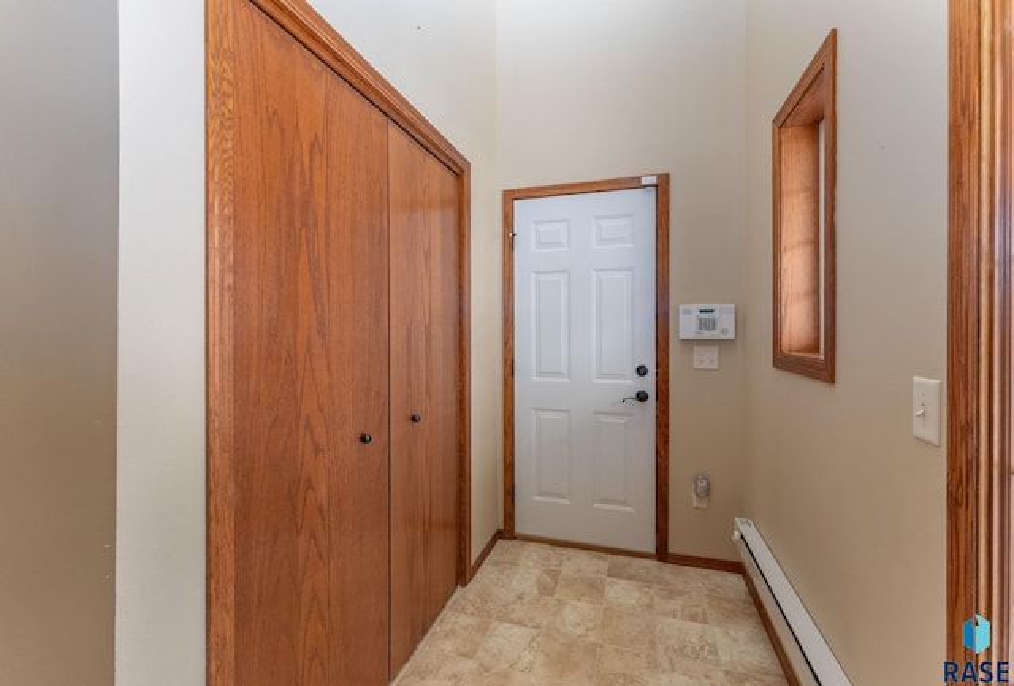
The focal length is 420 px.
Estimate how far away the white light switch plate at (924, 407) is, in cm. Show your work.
Edge pixels: (926, 377), (926, 442)
Real size ~ 13.3 cm
Size in pixels = 442 - 377 = 65 px
Distance = focal length * real size / size in pixels = 420 * 13.3 / 65 = 85.9 cm
